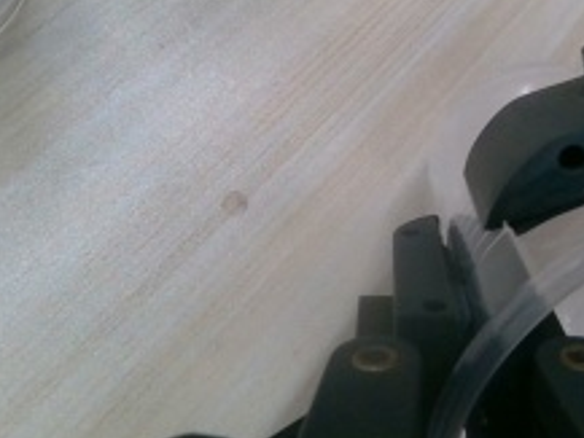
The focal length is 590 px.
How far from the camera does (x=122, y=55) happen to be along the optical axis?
15.1 cm

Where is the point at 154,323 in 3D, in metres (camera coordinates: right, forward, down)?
(-0.031, 0.140, 0.024)

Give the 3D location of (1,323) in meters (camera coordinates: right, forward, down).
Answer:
(-0.059, 0.132, 0.022)

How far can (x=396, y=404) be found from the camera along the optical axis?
64 mm

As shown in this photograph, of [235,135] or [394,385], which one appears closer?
[394,385]

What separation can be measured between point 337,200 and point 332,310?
30 mm

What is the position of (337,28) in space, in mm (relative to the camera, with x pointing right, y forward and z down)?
(14, 170, -55)

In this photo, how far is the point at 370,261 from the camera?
6.21 inches

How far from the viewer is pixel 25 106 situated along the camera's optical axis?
14.2 centimetres

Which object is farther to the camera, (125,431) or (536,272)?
(125,431)

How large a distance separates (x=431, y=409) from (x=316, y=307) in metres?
0.073

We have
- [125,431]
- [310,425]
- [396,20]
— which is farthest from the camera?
[396,20]

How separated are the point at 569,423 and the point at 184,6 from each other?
138mm

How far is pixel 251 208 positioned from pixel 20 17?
0.068 meters

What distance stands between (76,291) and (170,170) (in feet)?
0.114

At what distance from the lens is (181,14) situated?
15.7 cm

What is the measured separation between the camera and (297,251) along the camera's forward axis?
15.3 cm

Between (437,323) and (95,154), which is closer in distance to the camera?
(437,323)

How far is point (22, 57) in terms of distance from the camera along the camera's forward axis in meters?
0.144

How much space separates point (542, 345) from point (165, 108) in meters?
0.111

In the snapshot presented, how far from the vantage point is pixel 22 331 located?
133 mm

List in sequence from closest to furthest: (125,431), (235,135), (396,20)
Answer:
(125,431)
(235,135)
(396,20)

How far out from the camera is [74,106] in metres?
0.145
